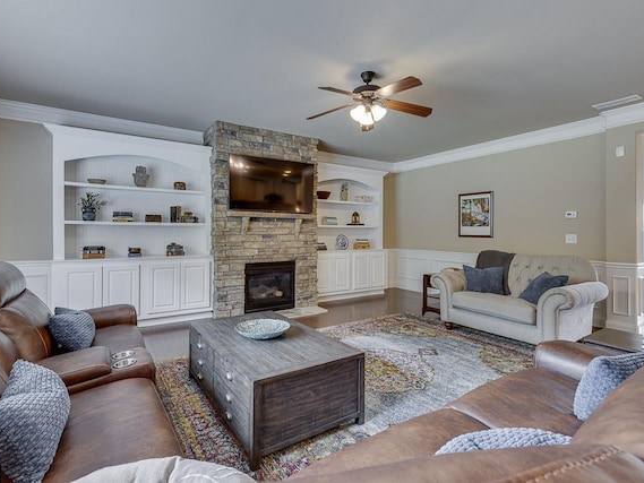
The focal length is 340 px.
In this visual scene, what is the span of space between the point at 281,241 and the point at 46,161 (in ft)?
10.4

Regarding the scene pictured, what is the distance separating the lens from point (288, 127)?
4.81m

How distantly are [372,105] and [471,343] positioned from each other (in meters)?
2.71

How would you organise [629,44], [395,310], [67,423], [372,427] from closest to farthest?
1. [67,423]
2. [372,427]
3. [629,44]
4. [395,310]

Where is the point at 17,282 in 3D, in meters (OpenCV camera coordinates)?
(-2.02, 0.27, 2.14)

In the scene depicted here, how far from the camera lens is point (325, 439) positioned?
1994mm

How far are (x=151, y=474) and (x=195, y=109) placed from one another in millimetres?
4252

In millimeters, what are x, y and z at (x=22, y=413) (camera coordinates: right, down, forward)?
(-935, 535, 1006)

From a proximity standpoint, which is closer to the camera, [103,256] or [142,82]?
[142,82]

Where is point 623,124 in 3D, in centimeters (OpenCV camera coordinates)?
(363, -141, 420)

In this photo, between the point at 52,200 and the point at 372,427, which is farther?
the point at 52,200

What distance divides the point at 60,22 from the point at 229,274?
10.4 feet

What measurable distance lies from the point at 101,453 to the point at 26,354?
1.05 metres

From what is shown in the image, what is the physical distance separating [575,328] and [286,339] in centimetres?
316

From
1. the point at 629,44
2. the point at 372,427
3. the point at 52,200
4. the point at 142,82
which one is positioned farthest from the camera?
the point at 52,200

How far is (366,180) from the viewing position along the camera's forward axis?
6465 millimetres

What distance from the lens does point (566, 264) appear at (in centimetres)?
402

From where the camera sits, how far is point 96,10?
222 cm

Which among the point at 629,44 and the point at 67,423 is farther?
the point at 629,44

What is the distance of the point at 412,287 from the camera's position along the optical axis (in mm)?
6980

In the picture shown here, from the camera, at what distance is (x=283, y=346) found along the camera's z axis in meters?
2.21

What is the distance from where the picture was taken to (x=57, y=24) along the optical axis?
2.35 meters

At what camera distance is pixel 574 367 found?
1.79 metres
